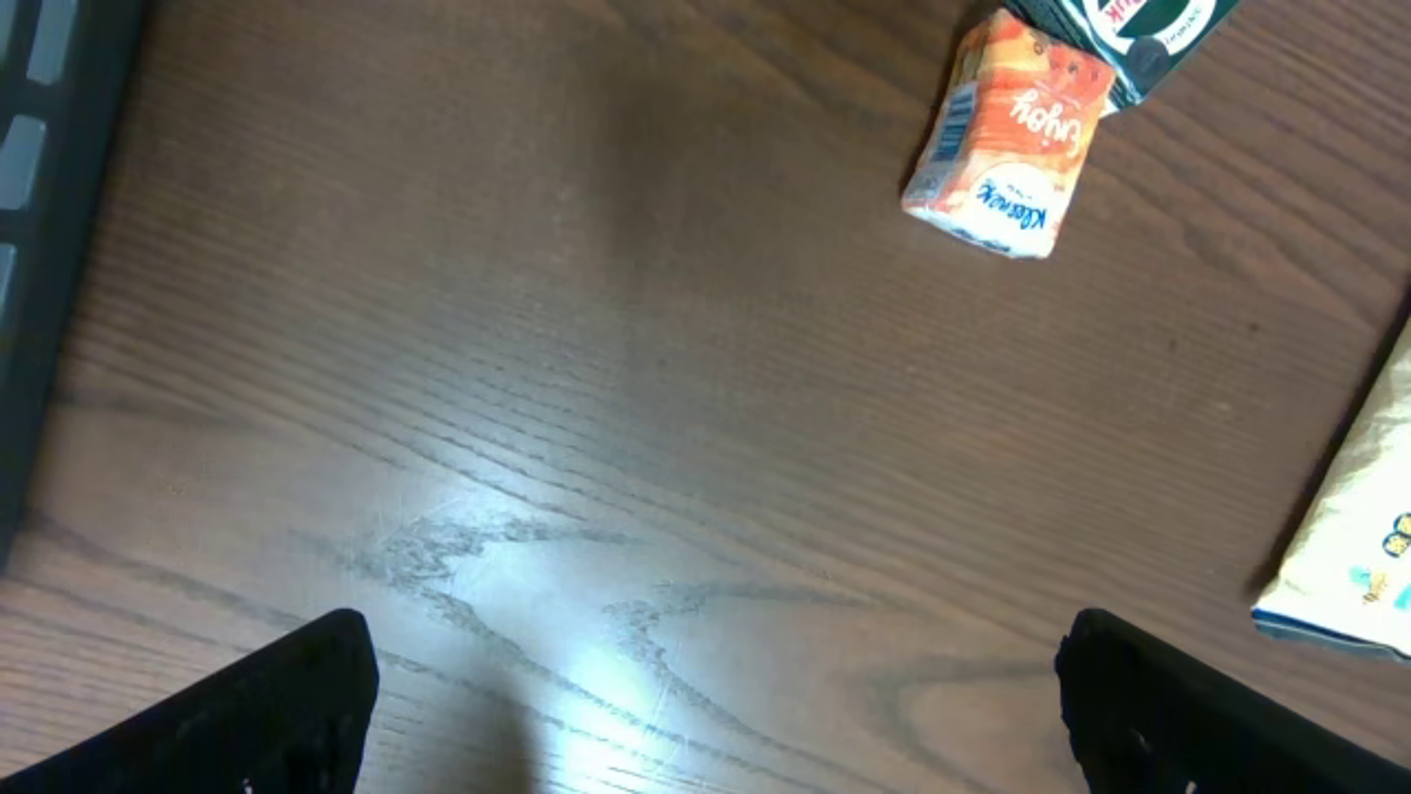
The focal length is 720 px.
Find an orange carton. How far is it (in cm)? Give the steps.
Position in the image: (993, 186)
Opposite edges: (941, 108), (1081, 162)
Apparent size = √((1081 - 941)² + (162 - 108)²) = 150 px
Real size ≈ 5.3 cm
Depth = focal length · real size / apparent size = 720 · 5.3 / 150 = 25.4 cm
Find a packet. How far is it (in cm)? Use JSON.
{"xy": [1334, 603], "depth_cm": 32.8}
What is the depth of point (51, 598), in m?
0.253
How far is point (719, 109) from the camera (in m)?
0.266
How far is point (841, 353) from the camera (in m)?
0.286
